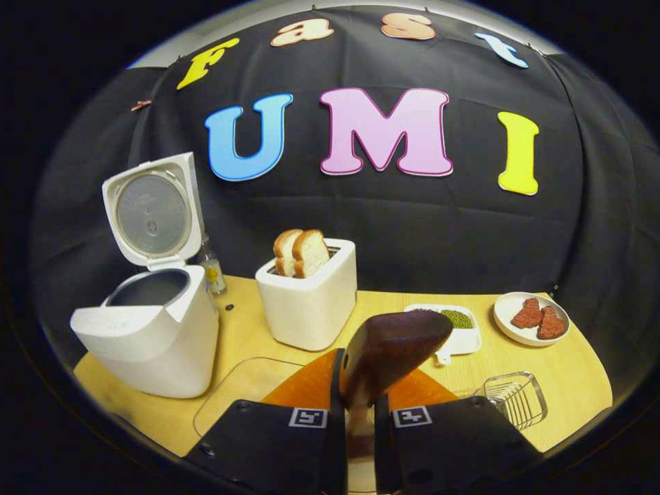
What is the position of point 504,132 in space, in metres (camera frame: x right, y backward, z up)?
(0.484, -0.395, 0.391)

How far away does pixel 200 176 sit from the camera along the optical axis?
0.64 metres

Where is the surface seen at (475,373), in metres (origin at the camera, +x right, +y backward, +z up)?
(0.221, -0.235, -0.227)

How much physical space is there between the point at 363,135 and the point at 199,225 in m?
0.45

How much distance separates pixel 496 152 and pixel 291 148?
0.58 metres

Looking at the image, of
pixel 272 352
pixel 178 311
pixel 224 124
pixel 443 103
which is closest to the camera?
pixel 178 311

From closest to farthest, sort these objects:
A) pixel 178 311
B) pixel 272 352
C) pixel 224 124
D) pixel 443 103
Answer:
pixel 178 311
pixel 272 352
pixel 443 103
pixel 224 124

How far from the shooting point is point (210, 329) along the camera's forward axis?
1.047 ft

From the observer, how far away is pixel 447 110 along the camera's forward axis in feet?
1.39

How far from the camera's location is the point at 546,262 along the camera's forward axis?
18.82 inches

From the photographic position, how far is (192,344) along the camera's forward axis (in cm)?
23.8

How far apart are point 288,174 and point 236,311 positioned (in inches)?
16.75

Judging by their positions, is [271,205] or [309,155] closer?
[309,155]

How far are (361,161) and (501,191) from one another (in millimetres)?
407

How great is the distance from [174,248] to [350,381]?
45.5 centimetres

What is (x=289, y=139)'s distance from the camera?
54.0 centimetres

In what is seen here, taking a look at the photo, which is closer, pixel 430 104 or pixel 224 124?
pixel 430 104

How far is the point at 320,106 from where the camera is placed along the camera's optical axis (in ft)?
1.61

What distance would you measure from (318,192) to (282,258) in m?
0.30

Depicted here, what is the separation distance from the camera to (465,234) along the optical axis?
20.73 inches

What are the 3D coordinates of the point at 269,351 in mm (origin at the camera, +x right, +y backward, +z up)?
(-118, -354, -214)

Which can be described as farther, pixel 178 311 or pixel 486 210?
pixel 486 210

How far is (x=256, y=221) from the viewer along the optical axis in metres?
0.64
